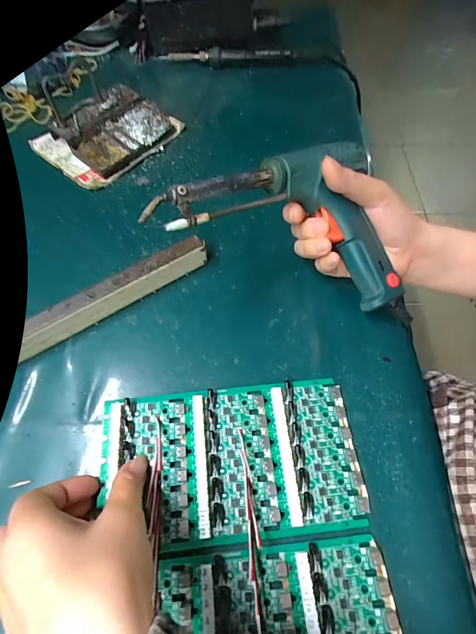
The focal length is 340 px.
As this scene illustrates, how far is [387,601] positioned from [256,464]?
113 millimetres

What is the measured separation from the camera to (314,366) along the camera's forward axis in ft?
0.952

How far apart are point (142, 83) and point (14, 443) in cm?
47.5

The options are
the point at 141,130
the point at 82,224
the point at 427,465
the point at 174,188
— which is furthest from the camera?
the point at 141,130

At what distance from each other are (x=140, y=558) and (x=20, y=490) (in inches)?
5.44

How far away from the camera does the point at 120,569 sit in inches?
6.12

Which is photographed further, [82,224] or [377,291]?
[82,224]

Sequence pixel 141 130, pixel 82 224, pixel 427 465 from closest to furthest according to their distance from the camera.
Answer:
pixel 427 465 → pixel 82 224 → pixel 141 130

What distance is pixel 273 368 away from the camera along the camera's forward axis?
0.955ft

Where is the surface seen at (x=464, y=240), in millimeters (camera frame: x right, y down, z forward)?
(197, -66, 296)

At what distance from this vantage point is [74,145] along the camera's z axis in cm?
39.5

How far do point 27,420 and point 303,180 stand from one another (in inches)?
11.38

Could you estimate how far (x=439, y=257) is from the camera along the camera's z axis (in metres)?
0.295

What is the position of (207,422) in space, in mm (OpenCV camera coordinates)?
(-24, 82, 265)

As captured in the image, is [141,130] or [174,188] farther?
[141,130]

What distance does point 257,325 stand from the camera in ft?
1.019

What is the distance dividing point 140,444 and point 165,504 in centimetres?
4.6

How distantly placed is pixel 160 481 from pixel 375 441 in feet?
0.539

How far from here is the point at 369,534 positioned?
234mm

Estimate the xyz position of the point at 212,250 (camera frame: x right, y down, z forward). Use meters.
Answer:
(-0.026, -0.068, 0.348)

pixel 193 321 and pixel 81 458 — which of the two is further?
pixel 193 321

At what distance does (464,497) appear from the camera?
258mm

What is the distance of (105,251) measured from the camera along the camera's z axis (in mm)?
350
